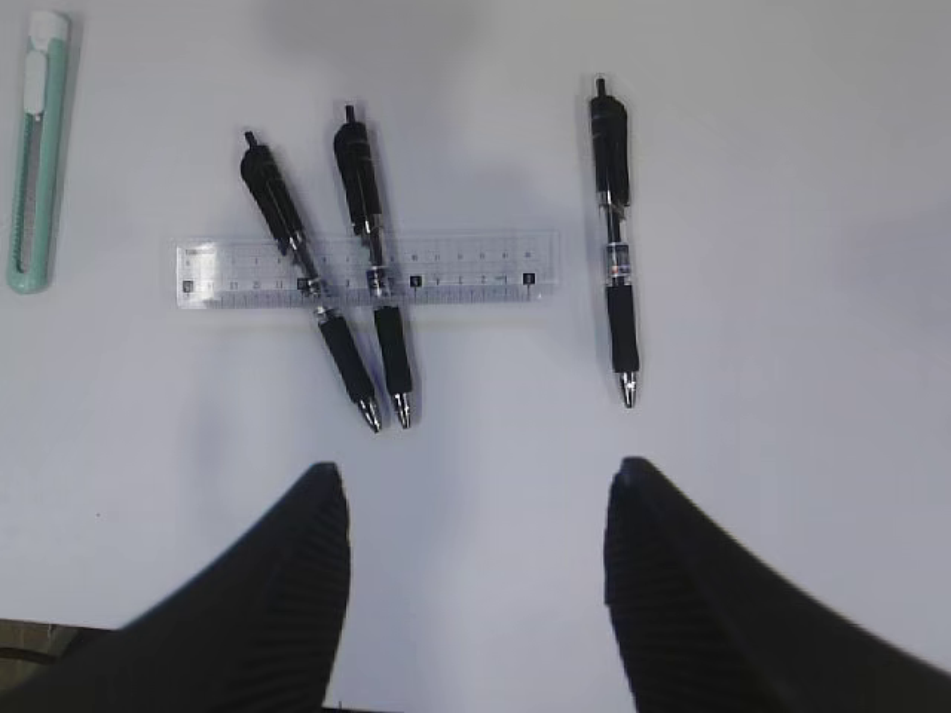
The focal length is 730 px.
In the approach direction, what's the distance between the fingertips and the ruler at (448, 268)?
8.1 in
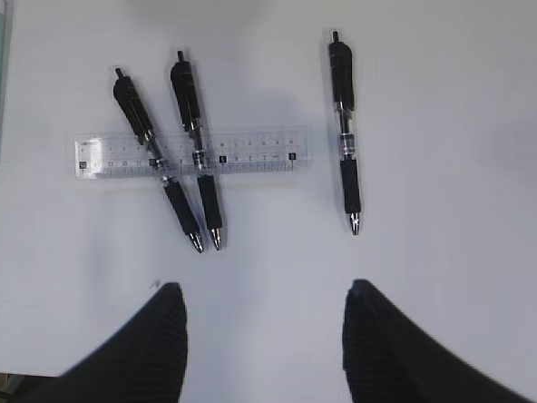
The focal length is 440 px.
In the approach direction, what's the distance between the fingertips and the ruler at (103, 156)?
8.4 in
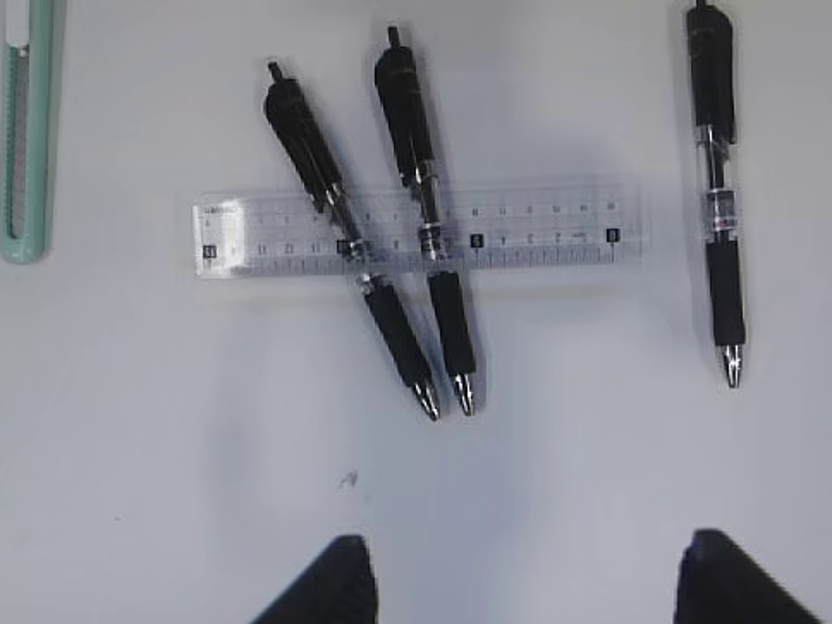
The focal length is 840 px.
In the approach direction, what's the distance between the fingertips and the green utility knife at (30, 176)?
9.2 in
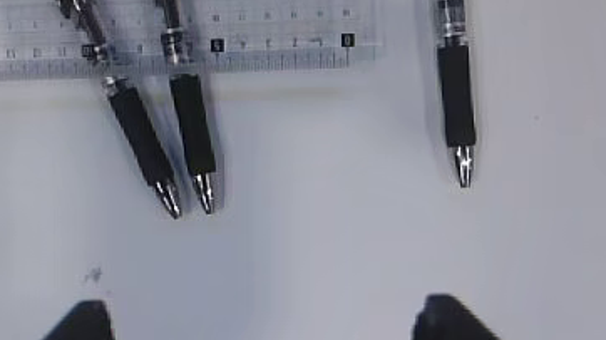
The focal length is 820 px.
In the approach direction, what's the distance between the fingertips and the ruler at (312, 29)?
8.1 in
